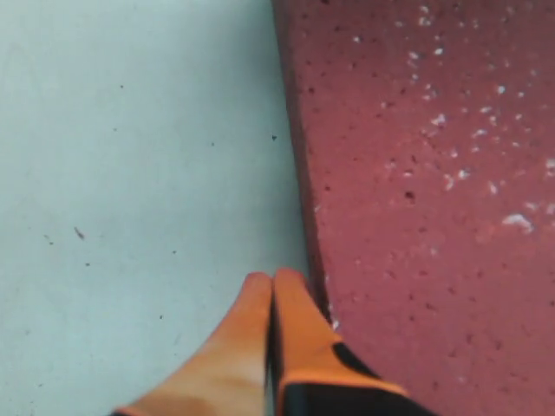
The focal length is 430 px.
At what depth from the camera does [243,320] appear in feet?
0.29

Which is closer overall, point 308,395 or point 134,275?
point 308,395

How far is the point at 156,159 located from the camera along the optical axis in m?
0.17

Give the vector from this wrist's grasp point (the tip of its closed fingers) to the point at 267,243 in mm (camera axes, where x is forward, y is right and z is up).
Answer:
(48, -3, 11)

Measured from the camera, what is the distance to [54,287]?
0.544ft

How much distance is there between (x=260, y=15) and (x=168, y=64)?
4.2 cm

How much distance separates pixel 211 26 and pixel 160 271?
10.0 centimetres

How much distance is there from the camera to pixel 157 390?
64mm

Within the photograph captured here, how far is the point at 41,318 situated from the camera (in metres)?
0.17

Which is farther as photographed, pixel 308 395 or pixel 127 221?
pixel 127 221

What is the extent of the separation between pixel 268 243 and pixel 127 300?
58 millimetres

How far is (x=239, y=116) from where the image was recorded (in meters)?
0.17

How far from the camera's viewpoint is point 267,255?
0.17 m

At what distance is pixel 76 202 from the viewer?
16.8 cm

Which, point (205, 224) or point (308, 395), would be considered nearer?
point (308, 395)

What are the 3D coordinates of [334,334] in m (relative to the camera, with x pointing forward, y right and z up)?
(0.084, 0.011, -0.028)

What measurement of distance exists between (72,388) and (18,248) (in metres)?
0.06

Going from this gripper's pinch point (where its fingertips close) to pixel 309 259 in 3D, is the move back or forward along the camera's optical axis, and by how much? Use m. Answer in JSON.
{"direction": "forward", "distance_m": 0.039}

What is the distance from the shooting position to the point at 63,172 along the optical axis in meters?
0.17

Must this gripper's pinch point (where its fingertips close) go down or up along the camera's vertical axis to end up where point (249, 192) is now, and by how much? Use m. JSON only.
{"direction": "up", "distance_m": 0.031}

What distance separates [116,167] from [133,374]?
0.261ft

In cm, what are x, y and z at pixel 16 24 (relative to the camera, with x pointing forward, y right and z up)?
(17.2, -10.4, 6.6)

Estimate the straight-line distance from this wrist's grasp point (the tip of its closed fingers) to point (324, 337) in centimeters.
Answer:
3.9

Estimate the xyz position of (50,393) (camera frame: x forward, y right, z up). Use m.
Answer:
(0.164, -0.085, -0.077)

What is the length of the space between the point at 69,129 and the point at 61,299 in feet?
0.22
